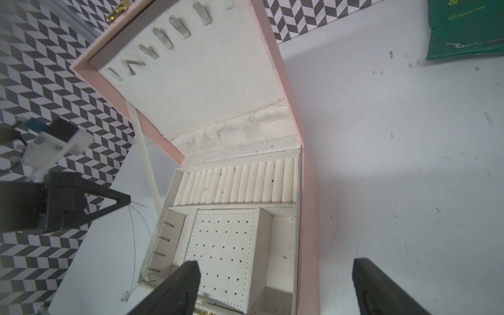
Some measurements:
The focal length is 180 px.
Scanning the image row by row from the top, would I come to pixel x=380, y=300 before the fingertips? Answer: No.
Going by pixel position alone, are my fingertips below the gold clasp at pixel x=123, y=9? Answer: Yes.
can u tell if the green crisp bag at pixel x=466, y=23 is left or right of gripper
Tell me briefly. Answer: Right, judging by the image.
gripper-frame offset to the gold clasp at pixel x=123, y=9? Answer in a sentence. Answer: 125 millimetres to the left, 130 millimetres up and 128 millimetres forward to get there.
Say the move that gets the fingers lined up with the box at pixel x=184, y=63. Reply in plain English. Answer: Needs 91 millimetres to the left and 92 millimetres up to point at the box at pixel x=184, y=63.
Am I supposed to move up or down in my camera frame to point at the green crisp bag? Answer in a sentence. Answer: Shift up, then it points at the green crisp bag.
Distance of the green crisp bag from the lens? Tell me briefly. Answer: The green crisp bag sits about 250 millimetres away.
